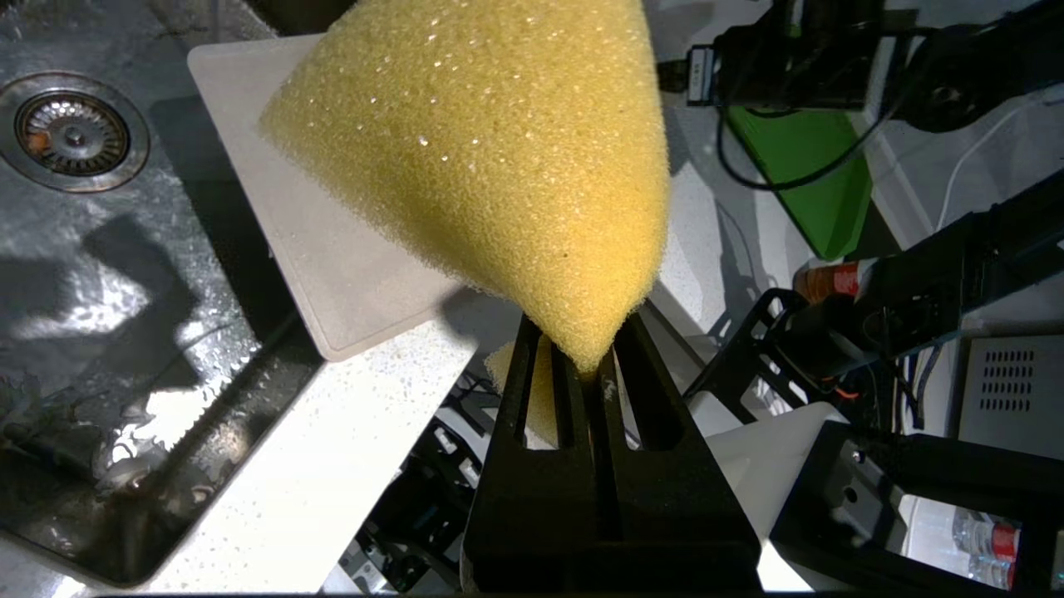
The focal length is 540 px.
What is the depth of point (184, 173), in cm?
56.2
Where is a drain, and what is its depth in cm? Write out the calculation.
Position in the image: (76, 148)
Edges: (73, 75), (73, 191)
Apparent span = 191 - 75 = 116 px
Actual span ≈ 11.5 cm
Depth = focal length * actual span / apparent span = 540 * 11.5 / 116 = 53.5 cm
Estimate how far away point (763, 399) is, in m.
0.626
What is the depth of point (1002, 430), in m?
1.026
